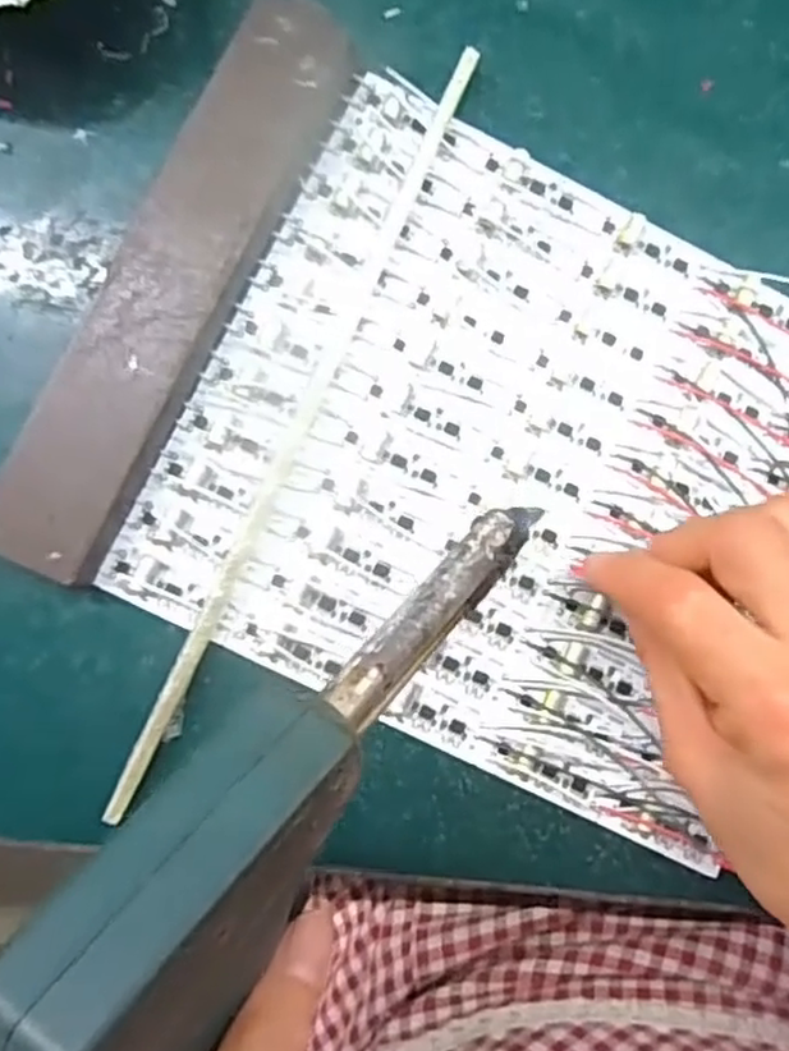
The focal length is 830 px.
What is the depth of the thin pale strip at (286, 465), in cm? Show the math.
Endpoints: (476, 55), (110, 826)
Real span ≈ 28.1 cm
Span in pixels = sqrt((476 - 110)^2 + (826 - 55)^2) = 853 px
Depth = focal length * real span / span in pixels = 830 * 28.1 / 853 = 27.3 cm
